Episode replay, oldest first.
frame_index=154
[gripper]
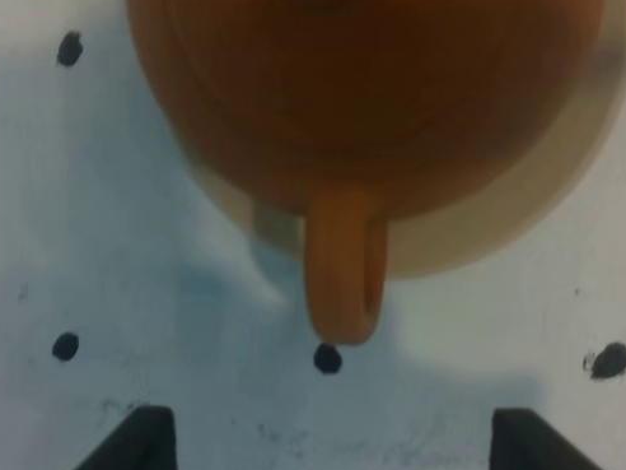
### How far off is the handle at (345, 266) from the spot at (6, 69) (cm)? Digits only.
12.4

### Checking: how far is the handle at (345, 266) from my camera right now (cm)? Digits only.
14.4

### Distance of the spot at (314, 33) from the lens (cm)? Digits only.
13.0

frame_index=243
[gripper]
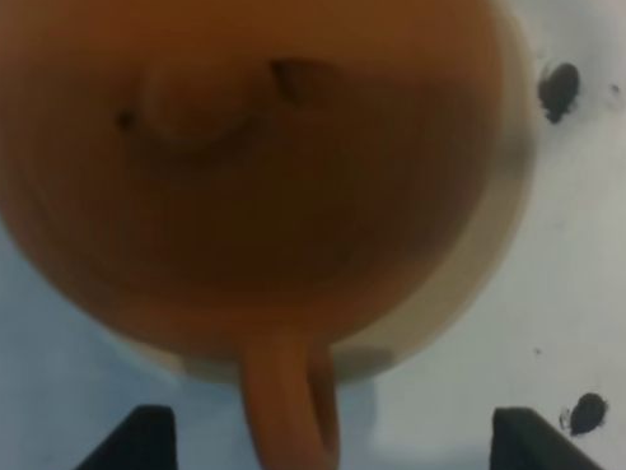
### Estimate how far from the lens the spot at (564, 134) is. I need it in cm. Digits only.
17.1

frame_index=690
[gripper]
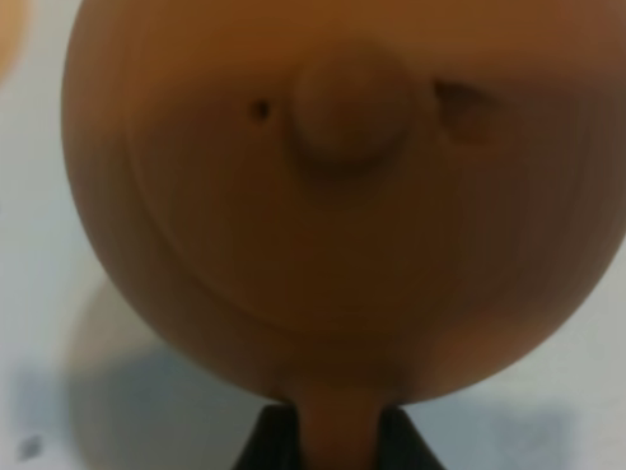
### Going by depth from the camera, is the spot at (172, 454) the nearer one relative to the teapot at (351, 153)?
no

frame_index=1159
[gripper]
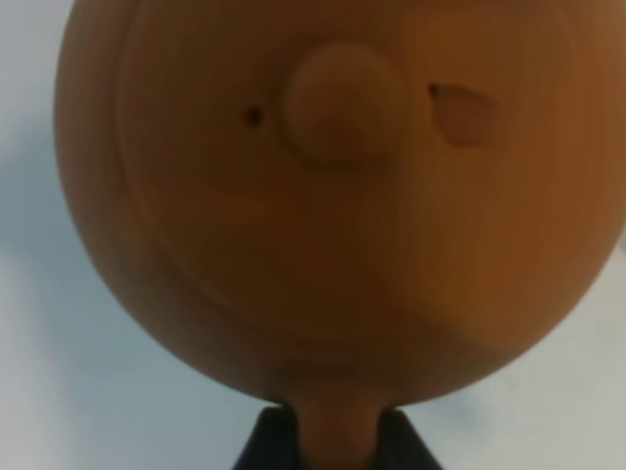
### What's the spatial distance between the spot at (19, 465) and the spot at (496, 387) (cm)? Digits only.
14.5

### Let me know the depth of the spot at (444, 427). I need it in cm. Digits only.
22.6

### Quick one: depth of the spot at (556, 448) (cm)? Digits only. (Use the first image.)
10.2

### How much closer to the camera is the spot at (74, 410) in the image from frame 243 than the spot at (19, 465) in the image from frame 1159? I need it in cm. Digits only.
4.9

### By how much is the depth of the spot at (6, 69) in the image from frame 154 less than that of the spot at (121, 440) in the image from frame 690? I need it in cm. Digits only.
7.2

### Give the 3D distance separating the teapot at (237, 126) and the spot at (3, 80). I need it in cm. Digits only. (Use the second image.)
3.8

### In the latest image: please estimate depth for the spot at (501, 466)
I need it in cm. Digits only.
22.4

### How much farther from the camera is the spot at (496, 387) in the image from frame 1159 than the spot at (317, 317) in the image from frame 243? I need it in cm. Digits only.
9.9

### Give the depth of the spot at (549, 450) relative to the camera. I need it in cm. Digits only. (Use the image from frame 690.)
23.7

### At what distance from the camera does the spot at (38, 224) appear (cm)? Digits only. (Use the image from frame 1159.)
24.1

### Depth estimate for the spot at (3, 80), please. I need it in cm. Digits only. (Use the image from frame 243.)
11.9

